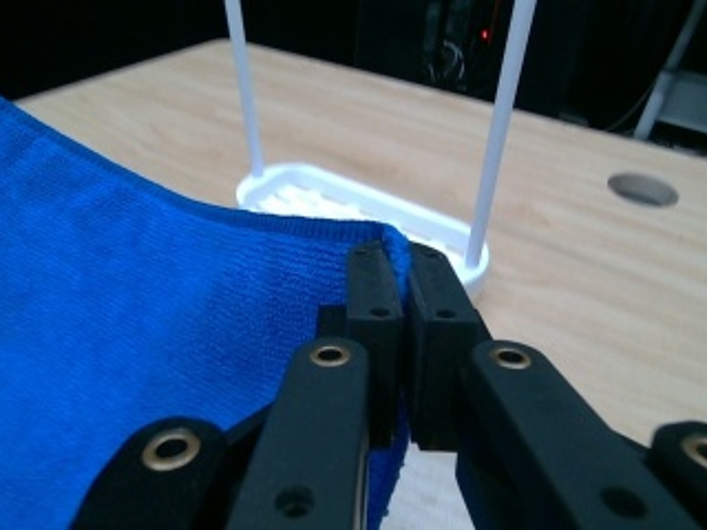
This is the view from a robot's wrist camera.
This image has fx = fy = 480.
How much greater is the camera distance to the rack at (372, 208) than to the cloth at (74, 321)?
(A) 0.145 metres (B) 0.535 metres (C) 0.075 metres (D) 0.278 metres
(A) 0.145 metres
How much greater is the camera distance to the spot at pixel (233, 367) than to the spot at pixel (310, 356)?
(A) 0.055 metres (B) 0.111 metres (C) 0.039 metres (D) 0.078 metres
(D) 0.078 metres
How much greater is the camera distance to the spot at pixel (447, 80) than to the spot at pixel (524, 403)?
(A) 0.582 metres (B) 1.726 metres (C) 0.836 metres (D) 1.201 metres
(B) 1.726 metres
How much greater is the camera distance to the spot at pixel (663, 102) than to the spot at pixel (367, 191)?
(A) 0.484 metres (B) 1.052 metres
(B) 1.052 metres
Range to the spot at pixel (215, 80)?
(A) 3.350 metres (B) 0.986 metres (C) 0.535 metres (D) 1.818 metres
(C) 0.535 metres
